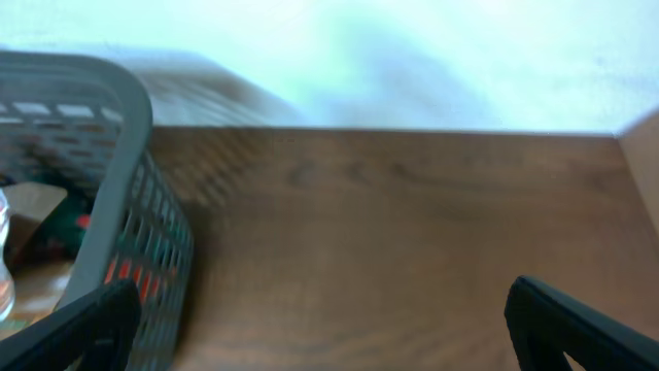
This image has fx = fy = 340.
1. How far is the white wall @ [412, 62] from where the picture was taken, in centimeters?
About 42.8 cm
2. Range to the spot at pixel [335, 163], in centimeters?
About 53.6 cm
3. which one is more distant the spot at pixel [54, 348] or the spot at pixel [533, 95]
The spot at pixel [533, 95]
4. Which of the two, the spot at pixel [424, 171] or the spot at pixel [75, 317], is further from the camera?
The spot at pixel [424, 171]
5. Of the two, the spot at pixel [301, 233] and the spot at pixel [584, 141], which is closest to the camera?
The spot at pixel [301, 233]
6. How long would a straight line from the spot at pixel [533, 95] to the white wall @ [412, 62] be, in centimeters?
About 20.3 cm
